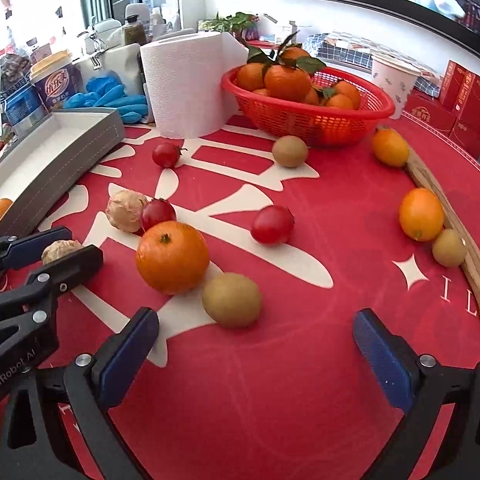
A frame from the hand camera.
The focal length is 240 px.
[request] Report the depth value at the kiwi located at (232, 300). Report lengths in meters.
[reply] 0.10 m
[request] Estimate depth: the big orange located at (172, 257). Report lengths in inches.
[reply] 4 in
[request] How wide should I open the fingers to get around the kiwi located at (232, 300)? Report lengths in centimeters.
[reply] 3 cm
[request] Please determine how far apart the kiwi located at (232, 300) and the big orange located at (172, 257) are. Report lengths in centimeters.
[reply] 3 cm
